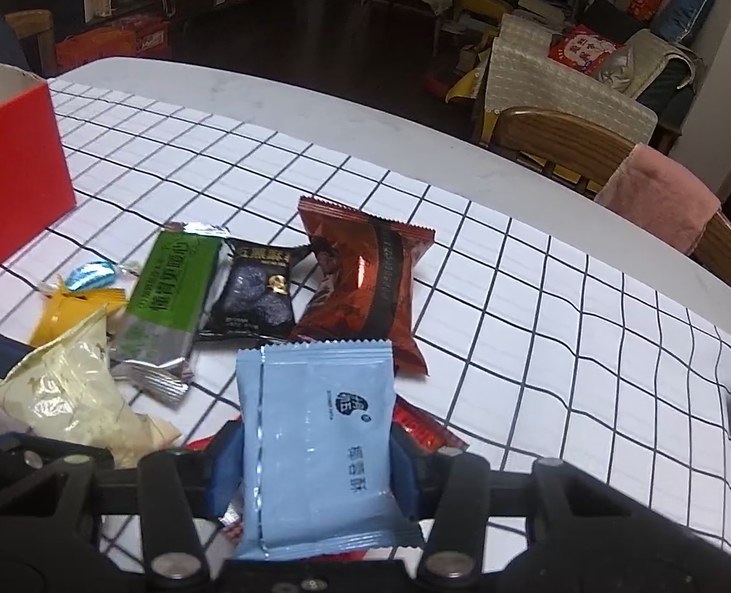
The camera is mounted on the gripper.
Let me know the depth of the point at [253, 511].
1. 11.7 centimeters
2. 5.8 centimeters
1
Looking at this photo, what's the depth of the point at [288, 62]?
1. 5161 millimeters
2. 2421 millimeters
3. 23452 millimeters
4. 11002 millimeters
2
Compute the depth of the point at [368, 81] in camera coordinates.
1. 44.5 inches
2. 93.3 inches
2
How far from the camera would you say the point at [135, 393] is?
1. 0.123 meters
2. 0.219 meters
2
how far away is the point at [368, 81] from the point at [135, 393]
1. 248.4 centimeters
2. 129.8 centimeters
1
